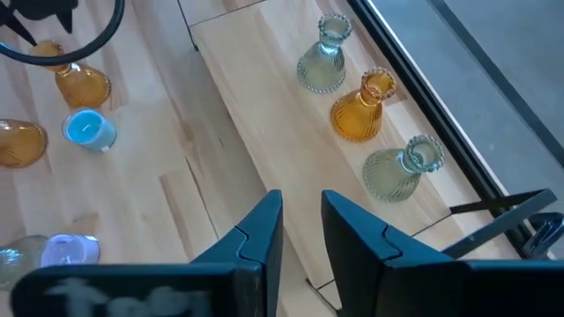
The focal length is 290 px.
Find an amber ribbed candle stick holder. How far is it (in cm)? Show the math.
Position in the image: (357, 109)
Endpoints: (352, 91), (381, 120)
Size in pixels = sqrt((381 - 352)^2 + (120 - 91)^2) = 41 px
True size: about 5.3 cm
Depth = focal length * true size / size in pixels = 290 * 5.3 / 41 = 37.5 cm
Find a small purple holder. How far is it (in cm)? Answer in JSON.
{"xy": [71, 249], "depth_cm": 33.8}
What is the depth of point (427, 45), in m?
1.590
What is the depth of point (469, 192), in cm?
42.1
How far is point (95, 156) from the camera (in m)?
0.412
